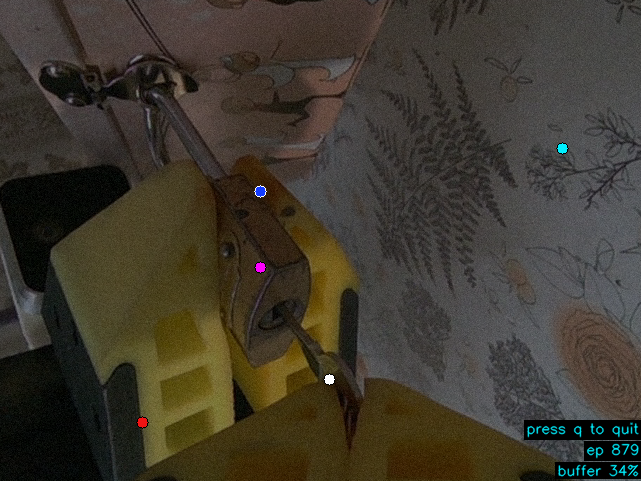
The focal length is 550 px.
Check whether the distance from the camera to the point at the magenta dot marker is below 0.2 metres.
Yes.
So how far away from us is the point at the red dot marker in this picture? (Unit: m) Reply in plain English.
Somewhere near 0.107 metres.
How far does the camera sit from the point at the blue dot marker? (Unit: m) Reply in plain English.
I'd estimate 0.109 metres.
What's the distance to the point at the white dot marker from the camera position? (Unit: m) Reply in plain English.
The depth is 0.092 metres.
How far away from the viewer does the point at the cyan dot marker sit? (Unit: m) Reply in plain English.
0.150 metres, roughly.
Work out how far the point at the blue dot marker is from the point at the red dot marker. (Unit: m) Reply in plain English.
Roughly 0.049 metres in a straight line.
